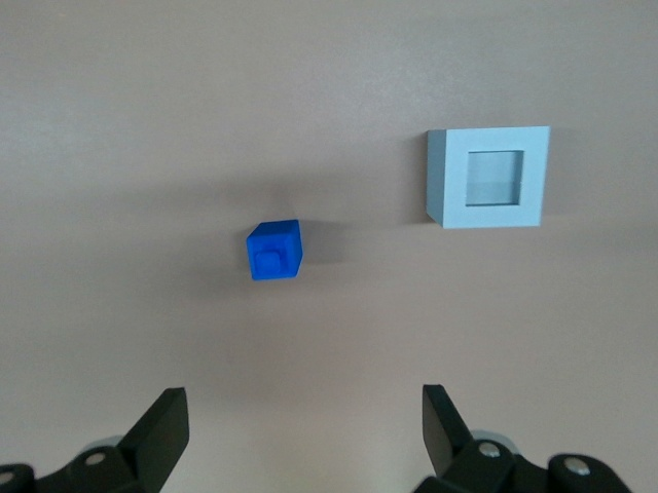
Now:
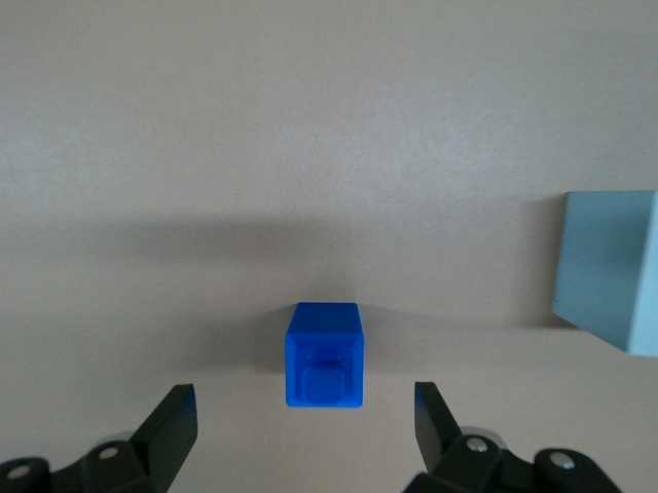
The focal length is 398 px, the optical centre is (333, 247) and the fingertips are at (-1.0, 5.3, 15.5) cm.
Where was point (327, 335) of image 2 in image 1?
[270, 236]
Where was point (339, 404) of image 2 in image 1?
[282, 275]
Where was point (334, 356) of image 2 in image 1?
[274, 248]
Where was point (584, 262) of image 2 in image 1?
[431, 176]
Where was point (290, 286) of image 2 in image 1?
[253, 213]
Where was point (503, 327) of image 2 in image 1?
[392, 225]
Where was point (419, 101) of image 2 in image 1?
[321, 79]
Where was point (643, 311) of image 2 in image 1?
[448, 202]
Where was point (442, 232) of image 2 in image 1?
[347, 167]
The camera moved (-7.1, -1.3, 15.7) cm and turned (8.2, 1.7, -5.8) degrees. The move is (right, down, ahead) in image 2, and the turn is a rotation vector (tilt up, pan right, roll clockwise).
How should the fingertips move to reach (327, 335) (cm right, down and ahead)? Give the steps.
Same point in image 1: (270, 236)
Lens distortion: small
Corrected for the turn = (270, 236) rotated by (-8.2, -1.7, 5.8) degrees = (256, 286)
Shift in x = 256 - 327 = -71 px
Pixels from centre = 256 - 333 = -77 px
Depth = (focal length · move right - pixels from centre · move ahead) / shift = (398 · (-7.1) - (-77) · 15.7) / (-71) = (-2825.8 - (-1208.9)) / (-71) = -1616.9 / (-71) = 22.8 cm
Right of the camera = (x - centre x) · depth / focal length = (327 - 333) · 22.8 / 398 = -0.3 cm
Down from the camera = (y - centre y) · depth / focal length = (335 - 247) · 22.8 / 398 = 5.0 cm
From the fingertips = (right, down, depth) - fingertips = (-0.3, 5.0, 22.8) - (-1.0, 5.3, 15.5) = (0.7, -0.3, 7.3) cm
Between the fingers? no
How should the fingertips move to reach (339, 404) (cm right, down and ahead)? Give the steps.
Same point in image 1: (282, 275)
Lens distortion: small
Corrected for the turn = (282, 275) rotated by (-8.2, -1.7, 5.8) degrees = (263, 327)
Shift in y = 327 - 404 = -77 px
Pixels from centre = 327 - 247 = 80 px
Depth = (focal length · move down - pixels from centre · move ahead) / shift = (398 · (-1.3) - 80 · 15.7) / (-77) = (-517.4 - 1256) / (-77) = -1773.4 / (-77) = 23.0 cm
Right of the camera = (x - centre x) · depth / focal length = (339 - 333) · 23.0 / 398 = 0.3 cm
Down from the camera = (y - centre y) · depth / focal length = (404 - 247) · 23.0 / 398 = 9.1 cm
From the fingertips = (right, down, depth) - fingertips = (0.3, 9.1, 23.0) - (-1.0, 5.3, 15.5) = (1.3, 3.8, 7.5) cm
Between the fingers? no
